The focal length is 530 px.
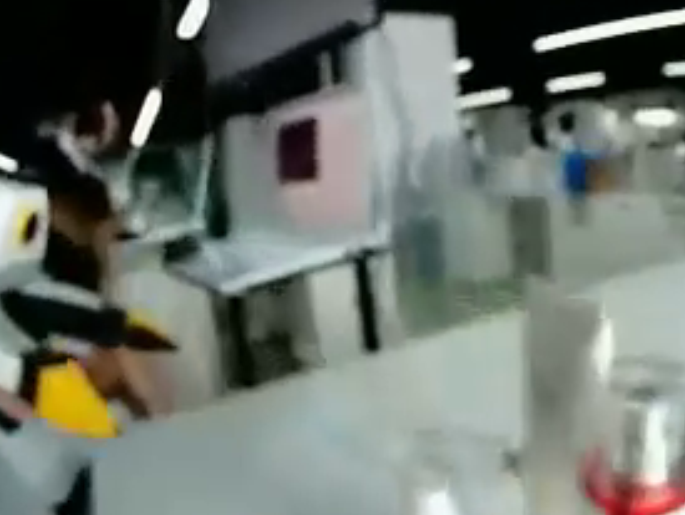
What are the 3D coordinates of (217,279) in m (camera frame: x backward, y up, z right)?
(-0.723, -0.029, -0.174)

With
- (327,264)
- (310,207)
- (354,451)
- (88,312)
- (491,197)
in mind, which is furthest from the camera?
(491,197)

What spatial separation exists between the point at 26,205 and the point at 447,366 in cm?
49.2

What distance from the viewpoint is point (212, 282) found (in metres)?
0.716

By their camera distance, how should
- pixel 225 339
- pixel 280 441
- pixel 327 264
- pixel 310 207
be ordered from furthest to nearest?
pixel 225 339, pixel 310 207, pixel 327 264, pixel 280 441

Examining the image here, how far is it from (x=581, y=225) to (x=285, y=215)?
2.229 metres

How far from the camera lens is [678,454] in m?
0.141

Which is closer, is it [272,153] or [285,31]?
[285,31]

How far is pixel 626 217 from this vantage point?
2456 mm

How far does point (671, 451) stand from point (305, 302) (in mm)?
2068

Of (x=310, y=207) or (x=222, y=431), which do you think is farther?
(x=310, y=207)

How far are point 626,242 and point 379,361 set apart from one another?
2.313 m

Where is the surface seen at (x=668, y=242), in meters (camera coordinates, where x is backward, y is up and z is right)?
(-2.275, 0.103, 1.608)

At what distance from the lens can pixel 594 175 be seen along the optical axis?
2.787m

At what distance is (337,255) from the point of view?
772 mm

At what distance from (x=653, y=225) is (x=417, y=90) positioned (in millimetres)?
2690

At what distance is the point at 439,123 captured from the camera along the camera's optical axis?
455.9cm

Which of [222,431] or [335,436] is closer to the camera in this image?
[335,436]

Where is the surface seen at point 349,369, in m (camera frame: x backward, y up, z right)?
(-0.661, -0.142, 0.008)

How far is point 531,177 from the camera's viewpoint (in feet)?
10.593

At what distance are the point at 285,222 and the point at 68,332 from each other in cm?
67.6

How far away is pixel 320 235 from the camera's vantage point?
885mm

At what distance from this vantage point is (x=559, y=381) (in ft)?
0.629
